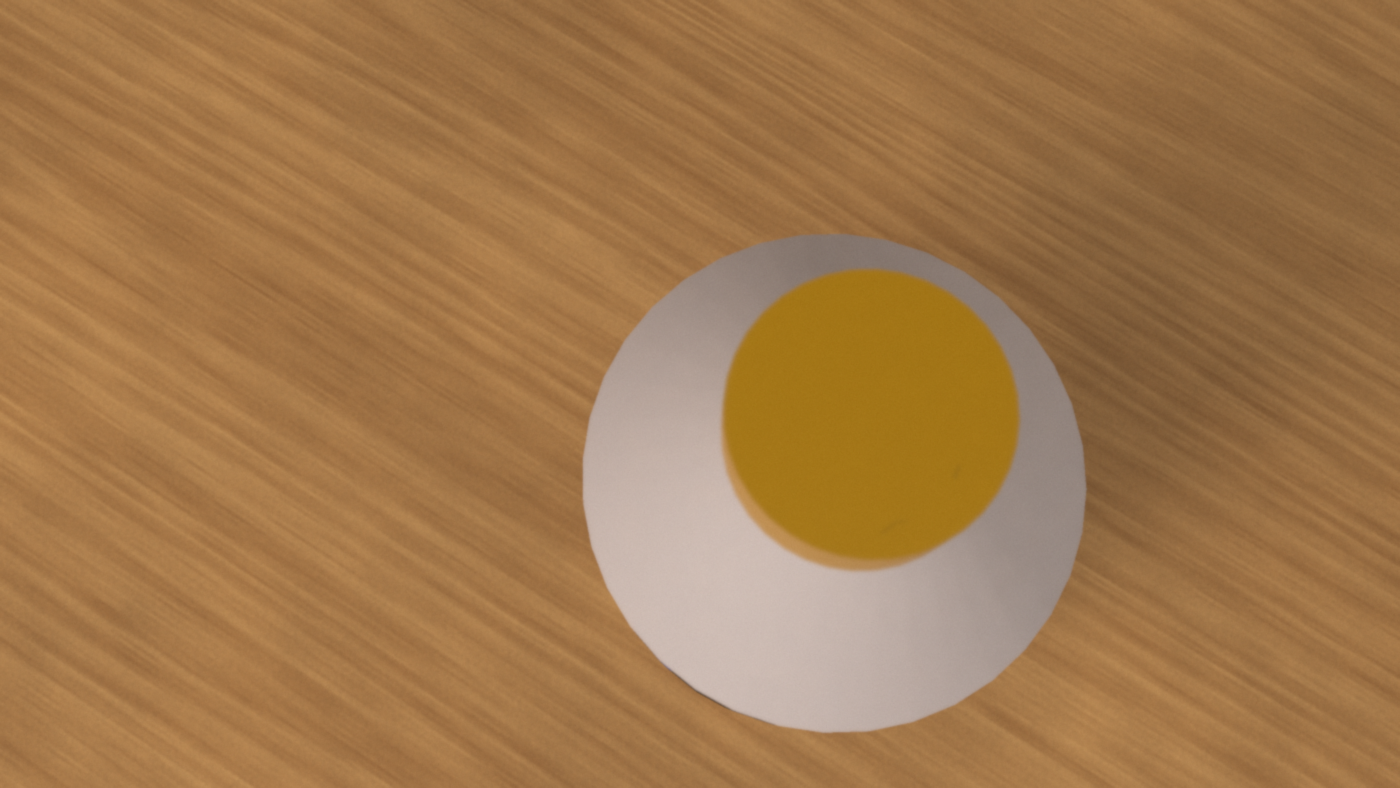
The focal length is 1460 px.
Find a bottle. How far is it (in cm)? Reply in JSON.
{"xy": [834, 483], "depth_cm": 14.6}
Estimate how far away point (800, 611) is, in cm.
16.7
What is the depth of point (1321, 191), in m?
0.298
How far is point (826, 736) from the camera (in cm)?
27.6
